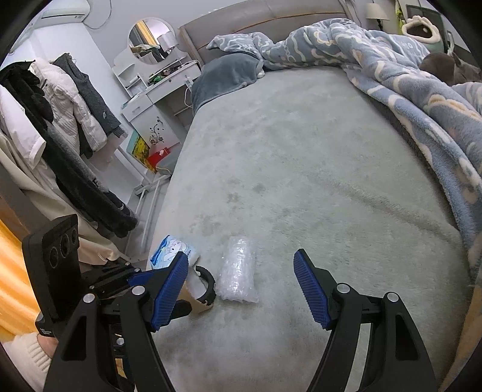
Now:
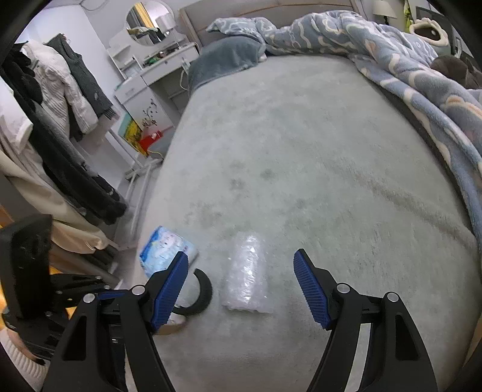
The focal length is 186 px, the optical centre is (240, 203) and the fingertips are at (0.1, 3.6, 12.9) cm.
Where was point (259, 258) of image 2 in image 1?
[246, 256]
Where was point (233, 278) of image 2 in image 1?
[224, 273]
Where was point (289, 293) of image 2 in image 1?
[273, 286]
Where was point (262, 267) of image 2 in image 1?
[248, 263]
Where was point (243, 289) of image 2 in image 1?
[231, 280]
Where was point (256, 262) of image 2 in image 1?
[243, 260]
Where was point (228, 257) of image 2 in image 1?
[222, 257]
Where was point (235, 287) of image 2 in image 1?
[225, 279]
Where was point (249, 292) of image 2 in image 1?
[237, 283]
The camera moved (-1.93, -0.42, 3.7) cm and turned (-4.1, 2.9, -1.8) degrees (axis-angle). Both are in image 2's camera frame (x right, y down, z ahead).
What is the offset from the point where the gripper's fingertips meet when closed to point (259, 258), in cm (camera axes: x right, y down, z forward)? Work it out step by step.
In image 1: (246, 256)
Lens distortion: small
Corrected for the turn = (246, 256) rotated by (4.1, -2.9, 1.8) degrees = (235, 242)
Parallax in x = 235 - 259 = -24 px
Pixels from centre = 235 - 240 = -5 px
Depth = (focal length · move right - pixels from centre · move ahead) / parallax = (186 · (-1.93) - (-5) · 3.7) / (-24) = (-358.98 - (-18.5)) / (-24) = -340.48 / (-24) = 14.2 cm
Right of the camera ≈ 1.5 cm
Down from the camera ≈ 4.4 cm
Offset = (right, down, depth) - fingertips = (1.5, 4.4, 14.2) - (0.1, 3.6, 12.9) = (1.4, 0.8, 1.3) cm
Is that point where the fingertips would close? maybe
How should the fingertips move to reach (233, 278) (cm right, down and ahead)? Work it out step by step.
In image 1: (224, 273)
Lens distortion: small
Corrected for the turn = (224, 273) rotated by (4.1, -2.9, 1.8) degrees = (213, 258)
Parallax in x = 213 - 233 = -20 px
Pixels from centre = 213 - 240 = -27 px
Depth = (focal length · move right - pixels from centre · move ahead) / parallax = (186 · (-1.93) - (-27) · 3.7) / (-20) = (-358.98 - (-99.9)) / (-20) = -259.08 / (-20) = 13.0 cm
Right of the camera ≈ -0.5 cm
Down from the camera ≈ 5.6 cm
Offset = (right, down, depth) - fingertips = (-0.5, 5.6, 13.0) - (0.1, 3.6, 12.9) = (-0.6, 2.0, 0.1) cm
Is that point where the fingertips would close? no
